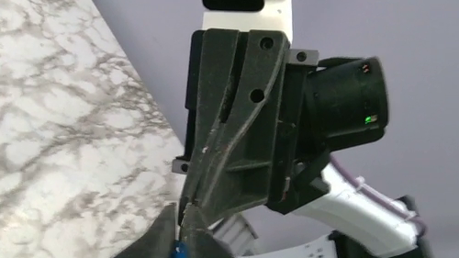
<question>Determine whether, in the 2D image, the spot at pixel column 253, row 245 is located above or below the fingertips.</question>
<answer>Below.</answer>
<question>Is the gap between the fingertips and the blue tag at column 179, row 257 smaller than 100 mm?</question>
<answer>Yes.</answer>
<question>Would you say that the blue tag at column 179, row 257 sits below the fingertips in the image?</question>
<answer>Yes.</answer>
